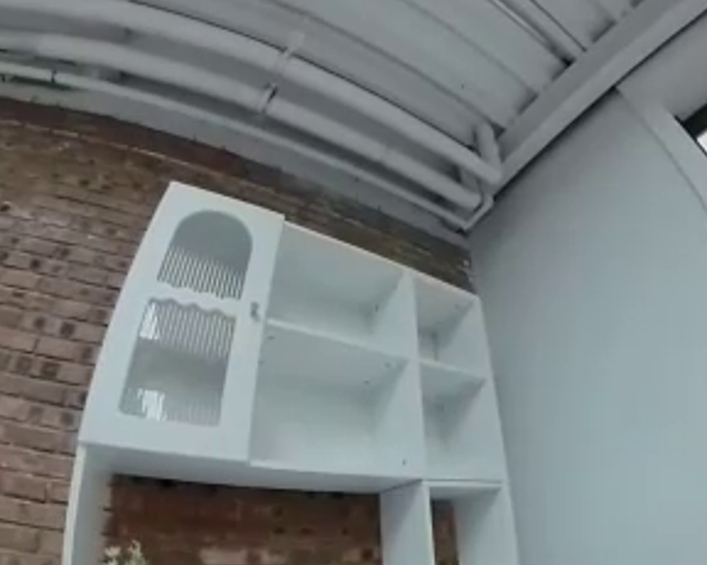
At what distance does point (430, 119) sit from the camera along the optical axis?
1.843 metres

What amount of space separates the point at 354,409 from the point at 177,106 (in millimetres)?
1251

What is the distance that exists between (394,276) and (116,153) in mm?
1107

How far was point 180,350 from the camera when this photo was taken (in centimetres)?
74.3

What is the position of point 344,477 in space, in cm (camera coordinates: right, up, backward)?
(-3.1, -41.9, -73.8)

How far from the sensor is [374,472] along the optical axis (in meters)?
0.732

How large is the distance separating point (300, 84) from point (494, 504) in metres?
1.521

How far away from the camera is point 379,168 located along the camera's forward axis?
5.499 feet

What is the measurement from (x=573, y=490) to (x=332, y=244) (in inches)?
42.22

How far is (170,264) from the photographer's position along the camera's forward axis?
808 millimetres

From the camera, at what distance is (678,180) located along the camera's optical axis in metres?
1.003

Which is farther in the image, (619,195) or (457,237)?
(457,237)

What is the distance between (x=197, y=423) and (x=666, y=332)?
1247 mm

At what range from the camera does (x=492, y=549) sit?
0.780 metres

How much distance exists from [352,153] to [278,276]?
725mm

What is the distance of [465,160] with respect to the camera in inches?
60.81

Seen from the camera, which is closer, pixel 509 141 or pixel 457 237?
pixel 509 141

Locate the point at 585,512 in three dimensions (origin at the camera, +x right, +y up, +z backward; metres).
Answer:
(0.701, -0.676, -0.836)

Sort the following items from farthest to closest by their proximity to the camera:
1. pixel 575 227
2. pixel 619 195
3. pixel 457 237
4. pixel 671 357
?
pixel 457 237
pixel 575 227
pixel 619 195
pixel 671 357

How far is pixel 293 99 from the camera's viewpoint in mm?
1491

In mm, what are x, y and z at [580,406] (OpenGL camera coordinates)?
(745, -381, -1024)

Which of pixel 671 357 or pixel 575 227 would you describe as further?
pixel 575 227

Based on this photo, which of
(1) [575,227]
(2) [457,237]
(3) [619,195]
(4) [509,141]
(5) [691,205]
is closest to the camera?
(5) [691,205]
